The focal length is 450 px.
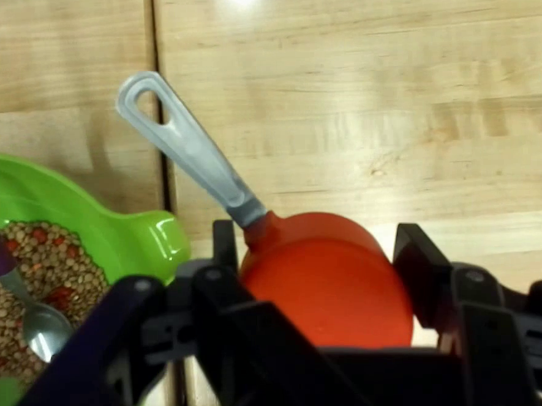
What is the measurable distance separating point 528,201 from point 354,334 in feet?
0.778

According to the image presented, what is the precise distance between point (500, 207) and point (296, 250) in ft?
0.751

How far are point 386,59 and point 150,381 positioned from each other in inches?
10.60

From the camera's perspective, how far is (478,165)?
1.040 ft

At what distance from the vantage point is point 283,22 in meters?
0.309

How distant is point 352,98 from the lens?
0.312 metres

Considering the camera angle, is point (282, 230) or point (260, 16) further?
point (260, 16)

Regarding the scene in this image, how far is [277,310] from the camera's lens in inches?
3.95

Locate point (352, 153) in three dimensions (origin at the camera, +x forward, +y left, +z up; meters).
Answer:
(0.312, -0.055, 0.034)

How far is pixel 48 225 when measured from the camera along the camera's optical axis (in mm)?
284

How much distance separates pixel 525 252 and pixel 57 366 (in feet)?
1.041

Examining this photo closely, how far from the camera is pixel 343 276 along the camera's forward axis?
0.469 ft

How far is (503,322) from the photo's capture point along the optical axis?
0.100 meters

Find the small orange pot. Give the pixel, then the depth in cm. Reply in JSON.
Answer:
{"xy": [329, 288], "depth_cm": 14.2}

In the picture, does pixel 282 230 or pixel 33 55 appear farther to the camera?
pixel 33 55

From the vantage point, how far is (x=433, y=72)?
315 mm

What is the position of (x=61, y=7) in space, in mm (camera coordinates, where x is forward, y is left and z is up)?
(298, 143, 134)

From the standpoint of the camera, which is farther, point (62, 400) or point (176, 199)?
point (176, 199)
